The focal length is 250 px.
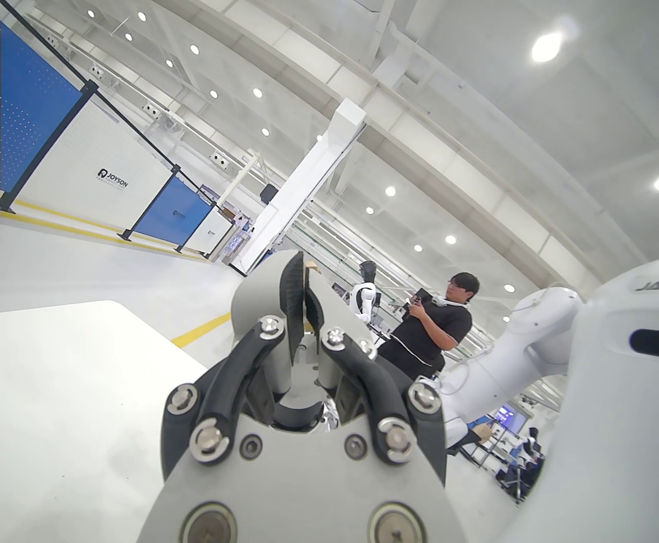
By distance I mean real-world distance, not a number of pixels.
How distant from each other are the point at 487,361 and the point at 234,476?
2.230ft

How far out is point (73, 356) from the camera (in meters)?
0.372

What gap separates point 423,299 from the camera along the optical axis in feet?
5.769

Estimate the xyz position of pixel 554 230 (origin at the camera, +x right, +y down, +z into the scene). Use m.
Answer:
(5.764, -1.053, 5.496)

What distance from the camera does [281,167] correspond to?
7.499m

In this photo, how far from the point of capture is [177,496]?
0.199 ft

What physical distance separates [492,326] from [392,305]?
334.4 centimetres

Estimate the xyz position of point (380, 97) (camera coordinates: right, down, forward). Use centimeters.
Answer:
(156.1, -401.2, 543.4)

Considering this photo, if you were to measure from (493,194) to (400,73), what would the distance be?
3470 mm

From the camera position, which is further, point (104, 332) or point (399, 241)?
point (399, 241)

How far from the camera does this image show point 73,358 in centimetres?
37.0

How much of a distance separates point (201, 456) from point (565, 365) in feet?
2.318

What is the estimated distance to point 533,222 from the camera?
5499mm

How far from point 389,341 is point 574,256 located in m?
6.792

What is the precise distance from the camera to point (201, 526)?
0.183ft

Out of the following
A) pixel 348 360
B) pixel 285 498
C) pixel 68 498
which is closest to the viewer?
pixel 285 498

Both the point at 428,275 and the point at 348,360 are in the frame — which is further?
the point at 428,275

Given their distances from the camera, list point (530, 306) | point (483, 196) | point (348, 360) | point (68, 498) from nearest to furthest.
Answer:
point (348, 360), point (68, 498), point (530, 306), point (483, 196)

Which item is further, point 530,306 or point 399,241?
point 399,241

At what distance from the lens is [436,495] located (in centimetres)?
6.1

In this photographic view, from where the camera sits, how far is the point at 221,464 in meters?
0.066

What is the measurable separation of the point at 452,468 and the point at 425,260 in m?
5.110

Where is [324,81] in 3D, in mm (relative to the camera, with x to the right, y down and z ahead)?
(294, -4478, 5541)
